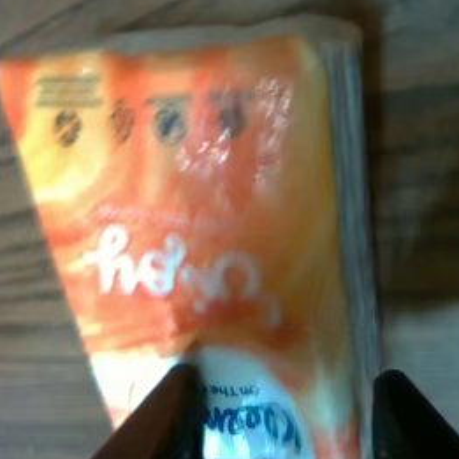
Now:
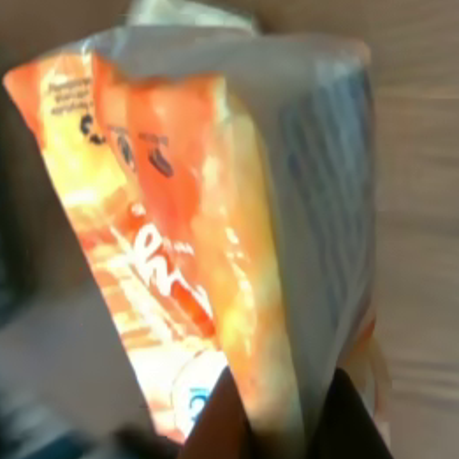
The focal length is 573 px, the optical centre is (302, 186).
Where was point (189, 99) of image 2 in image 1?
moved
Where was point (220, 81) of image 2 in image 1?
moved
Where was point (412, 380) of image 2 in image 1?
out of view
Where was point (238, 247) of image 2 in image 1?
moved
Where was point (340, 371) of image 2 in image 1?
on the gripper
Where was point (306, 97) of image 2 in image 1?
moved
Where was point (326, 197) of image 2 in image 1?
moved
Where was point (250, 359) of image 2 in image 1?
moved
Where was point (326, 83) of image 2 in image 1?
moved
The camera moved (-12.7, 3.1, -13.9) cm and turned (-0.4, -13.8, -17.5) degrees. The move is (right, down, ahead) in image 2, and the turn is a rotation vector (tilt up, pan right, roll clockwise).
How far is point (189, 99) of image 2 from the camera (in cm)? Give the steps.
In image 1: it moved, so can't triangulate
Estimated depth ≈ 6.3 cm
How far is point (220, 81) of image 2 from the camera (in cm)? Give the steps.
In image 1: it moved, so can't triangulate
Estimated depth ≈ 6.3 cm
